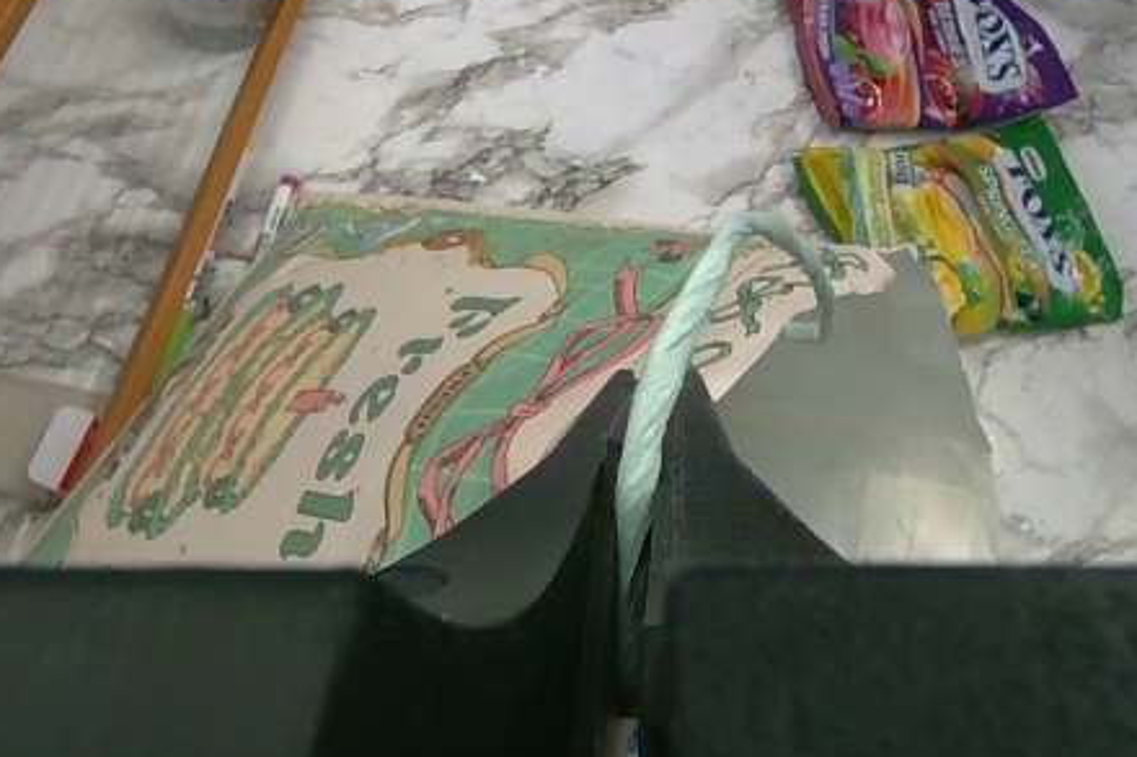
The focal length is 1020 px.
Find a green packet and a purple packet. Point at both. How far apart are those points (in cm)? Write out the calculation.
Green packet: at (990, 205), depth ≈ 58.0 cm
Purple packet: at (923, 45), depth ≈ 62.8 cm
Offset in the image plane ≈ 10.6 cm
Depth offset = 62.8 - 58.0 = 4.8 cm
Total distance = sqrt(offset in the image plane^2 + depth offset^2) = sqrt(10.6^2 + 4.8^2) = 11.6 cm
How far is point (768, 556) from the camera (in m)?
0.08
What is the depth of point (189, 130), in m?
0.51
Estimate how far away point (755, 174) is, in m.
0.58
